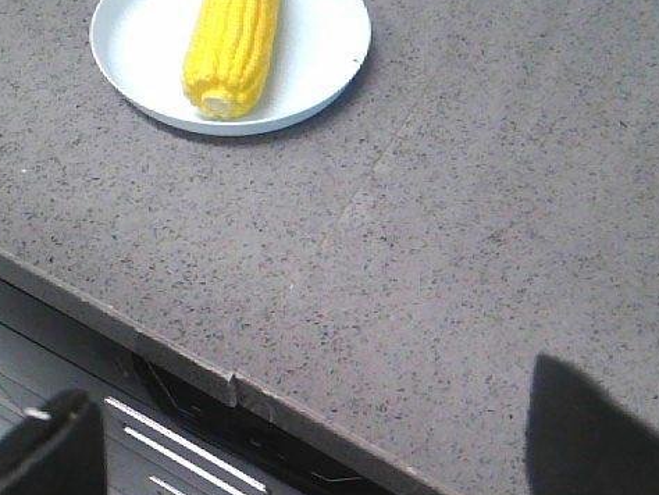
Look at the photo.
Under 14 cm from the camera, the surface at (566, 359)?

no

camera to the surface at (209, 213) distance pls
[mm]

391 mm

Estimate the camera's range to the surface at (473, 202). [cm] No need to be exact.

41 cm

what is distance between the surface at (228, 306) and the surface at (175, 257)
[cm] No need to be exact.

4 cm

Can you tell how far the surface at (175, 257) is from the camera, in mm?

372 mm

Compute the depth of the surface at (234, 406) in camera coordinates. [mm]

390 mm

